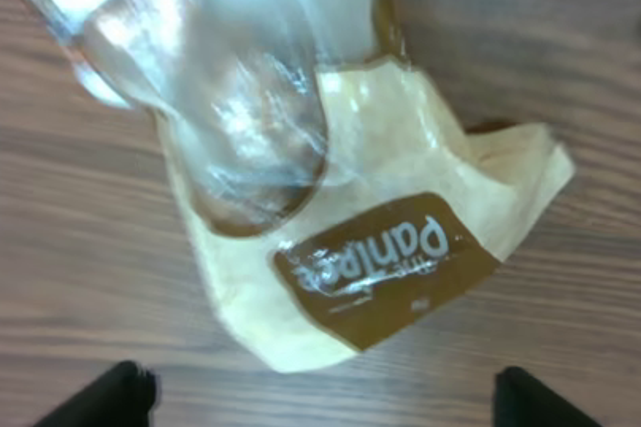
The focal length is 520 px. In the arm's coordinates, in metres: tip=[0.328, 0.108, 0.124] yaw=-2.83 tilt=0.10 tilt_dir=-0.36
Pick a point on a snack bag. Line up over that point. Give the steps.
Snack bag: pixel (357, 207)
Where the gripper would land: (354, 221)
Offset right in the picture: about 0.001 m
Offset up in the picture: about 0.005 m
Picture right, in the arm's axes = (cos(yaw), sin(yaw)) = (cos(-2.83), sin(-2.83)) = (-0.952, -0.307)
Picture up, in the arm's axes = (-sin(yaw), cos(yaw)) = (0.307, -0.952)
Move = offset right * picture right + offset up * picture up = 0.001 * (-0.952, -0.307) + 0.005 * (0.307, -0.952) = (0.001, -0.005) m
Goal = tip + move = (0.328, 0.108) + (0.001, -0.005) = (0.329, 0.103) m
Length of the move = sqrt(0.001^2 + (-0.005)^2) = 0.005 m
Lined up before the move (within 0.02 m)? 0.005 < 0.02, so yes
